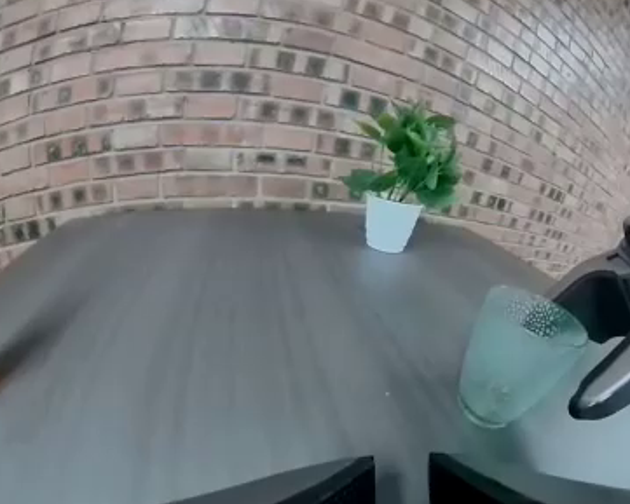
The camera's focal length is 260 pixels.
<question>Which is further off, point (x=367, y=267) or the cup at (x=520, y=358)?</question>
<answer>I'd go with point (x=367, y=267).</answer>
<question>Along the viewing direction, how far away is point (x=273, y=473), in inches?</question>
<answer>It's roughly 4.9 inches from the lens.</answer>
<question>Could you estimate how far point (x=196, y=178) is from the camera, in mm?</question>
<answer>Depth: 666 millimeters.</answer>
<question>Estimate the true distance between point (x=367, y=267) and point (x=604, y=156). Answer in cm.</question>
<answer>I'd say 149.4 centimeters.</answer>
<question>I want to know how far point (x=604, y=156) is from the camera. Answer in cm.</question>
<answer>Approximately 83.4 centimeters.</answer>
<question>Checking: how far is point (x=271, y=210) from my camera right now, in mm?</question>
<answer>Depth: 701 millimeters.</answer>
